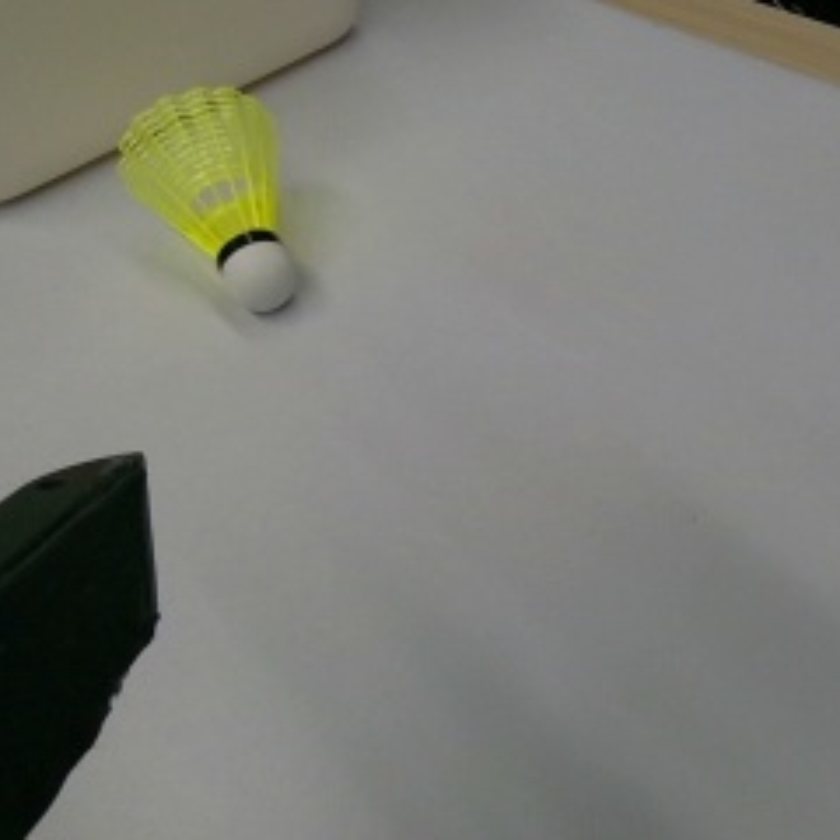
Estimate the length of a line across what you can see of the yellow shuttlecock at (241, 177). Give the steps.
Physical size ~ 5.0 cm
Edges: (187, 232), (274, 145)
Size in the image = sqrt((274 - 187)**2 + (232 - 145)**2) = 123 px
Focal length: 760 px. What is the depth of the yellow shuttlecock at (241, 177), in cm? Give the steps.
Distance from the camera = focal length * physical size / size in the image = 760 * 5.0 / 123 = 30.9 cm
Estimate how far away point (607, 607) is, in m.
0.206
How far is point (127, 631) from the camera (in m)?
0.068
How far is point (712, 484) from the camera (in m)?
0.226
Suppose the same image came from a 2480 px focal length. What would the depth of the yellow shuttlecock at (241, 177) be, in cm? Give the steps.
Distance from the camera = focal length * physical size / size in the image = 2480 * 5.0 / 123 = 100.8 cm
